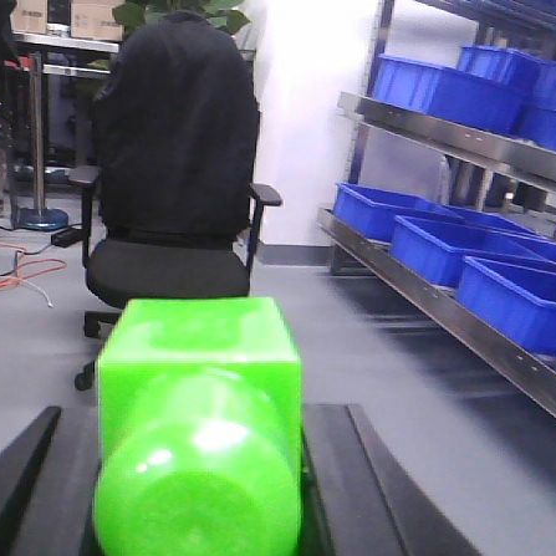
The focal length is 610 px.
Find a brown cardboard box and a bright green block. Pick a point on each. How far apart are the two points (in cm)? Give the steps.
Brown cardboard box: at (105, 30), depth: about 361.8 cm
Bright green block: at (197, 506), depth: about 7.6 cm
Difference across the image: about 153.0 cm
Depth difference = 361.8 - 7.6 = 354.2 cm
Total distance = sqrt(difference across the image^2 + depth difference^2) = sqrt(153.0^2 + 354.2^2) = 385.8 cm
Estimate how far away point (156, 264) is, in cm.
190.9
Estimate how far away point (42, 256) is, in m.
2.839
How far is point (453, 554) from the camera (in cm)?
7.2
